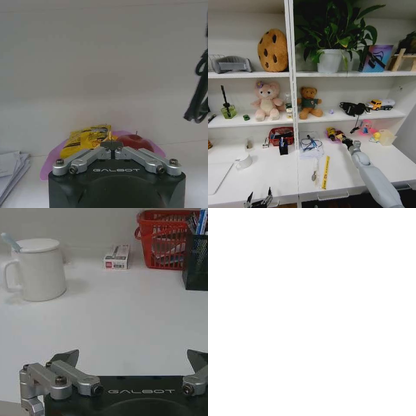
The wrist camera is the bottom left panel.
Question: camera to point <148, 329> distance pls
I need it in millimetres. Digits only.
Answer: 362

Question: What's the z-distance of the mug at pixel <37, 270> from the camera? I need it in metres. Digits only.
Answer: 0.424

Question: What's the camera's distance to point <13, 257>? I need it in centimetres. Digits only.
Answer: 42.4

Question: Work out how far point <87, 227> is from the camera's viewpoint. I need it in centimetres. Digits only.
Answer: 73.3

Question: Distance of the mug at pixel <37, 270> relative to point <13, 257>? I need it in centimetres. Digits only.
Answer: 4.7

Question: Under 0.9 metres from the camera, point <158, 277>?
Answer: Yes

